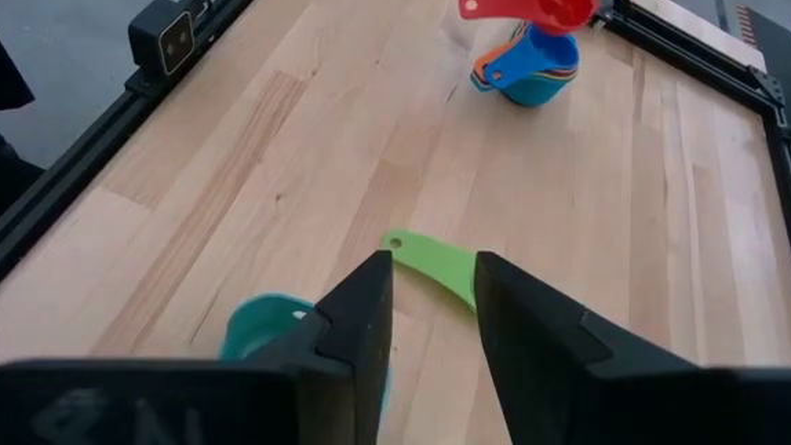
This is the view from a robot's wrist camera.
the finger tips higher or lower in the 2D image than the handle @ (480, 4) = lower
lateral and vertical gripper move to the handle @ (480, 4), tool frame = 8.5 cm to the right, 7.6 cm up
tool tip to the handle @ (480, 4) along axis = 40.4 cm
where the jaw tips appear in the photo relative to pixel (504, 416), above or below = above
